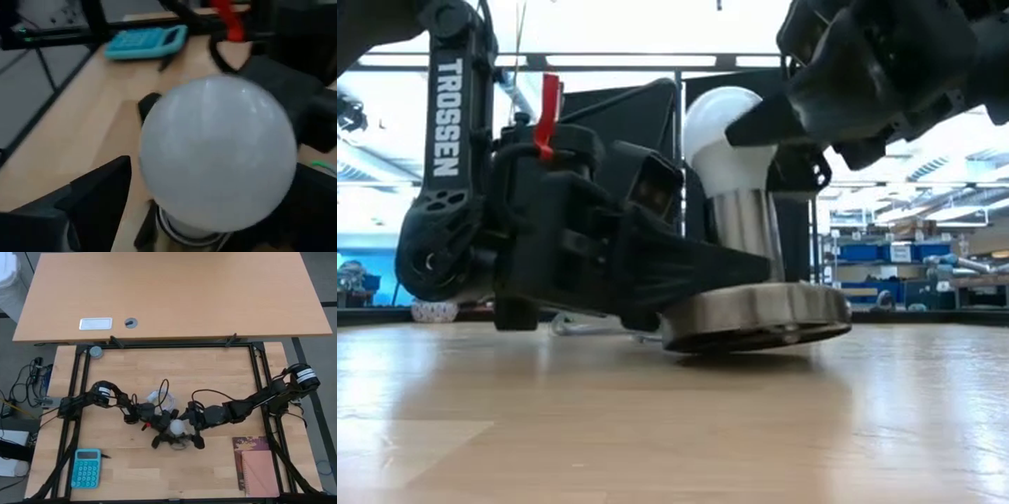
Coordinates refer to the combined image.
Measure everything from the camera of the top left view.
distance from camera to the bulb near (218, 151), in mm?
Approx. 70 millimeters.
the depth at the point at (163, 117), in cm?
Approx. 7.7 centimeters.
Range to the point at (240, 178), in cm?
Approx. 7.0 centimeters.
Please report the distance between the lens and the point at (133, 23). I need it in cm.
Approx. 53.5 centimeters.
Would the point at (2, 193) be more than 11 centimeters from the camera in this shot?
Yes.
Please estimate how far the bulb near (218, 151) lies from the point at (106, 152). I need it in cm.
Approx. 23.1 centimeters.
